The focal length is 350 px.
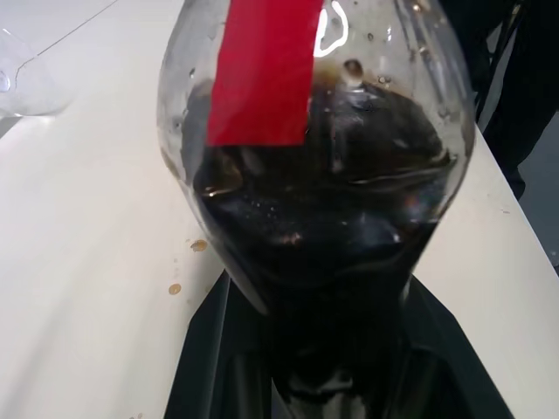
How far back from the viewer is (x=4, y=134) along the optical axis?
0.236 metres

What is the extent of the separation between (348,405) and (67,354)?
115 mm

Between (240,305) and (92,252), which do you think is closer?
(240,305)

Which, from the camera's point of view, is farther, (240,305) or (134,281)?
(134,281)

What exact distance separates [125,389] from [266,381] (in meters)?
0.085

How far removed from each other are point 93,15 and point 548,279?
0.497 meters

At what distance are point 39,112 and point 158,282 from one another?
196mm

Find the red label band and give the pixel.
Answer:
(261,70)

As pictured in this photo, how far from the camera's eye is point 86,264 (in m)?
0.157

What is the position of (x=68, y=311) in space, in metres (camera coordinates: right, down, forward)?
(-0.088, 0.042, 0.142)

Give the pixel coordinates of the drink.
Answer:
(332, 254)

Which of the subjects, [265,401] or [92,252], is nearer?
[265,401]

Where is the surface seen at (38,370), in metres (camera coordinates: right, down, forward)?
(-0.089, 0.059, 0.126)

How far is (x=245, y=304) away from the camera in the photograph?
6.9 centimetres

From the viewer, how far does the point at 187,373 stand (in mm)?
59

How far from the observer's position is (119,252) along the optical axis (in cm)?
16.0

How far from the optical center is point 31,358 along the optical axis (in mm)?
129

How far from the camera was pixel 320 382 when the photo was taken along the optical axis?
0.065m

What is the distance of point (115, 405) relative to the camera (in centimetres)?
11.7
